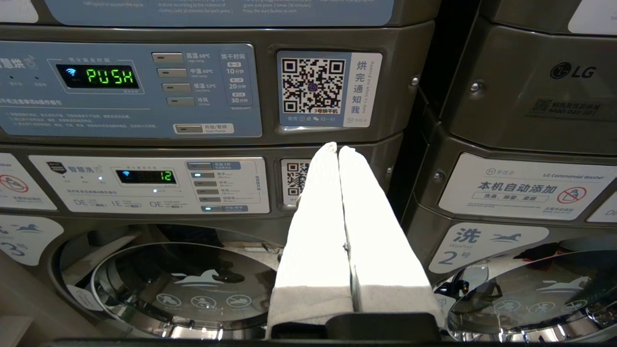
the QR sticker at pixel (314, 87) distance from lens (cm)	32.2
the point at (82, 133) z distance from camera (cm)	34.7
straight-line distance the point at (439, 221) to the QR sticker at pixel (314, 87) (cm)	29.8
depth to the point at (218, 212) (cm)	44.3
depth at the point at (384, 28) (cm)	28.4
closer one (the point at (439, 221), the point at (414, 77))	point at (414, 77)
depth at the point at (529, 62) (cm)	30.2
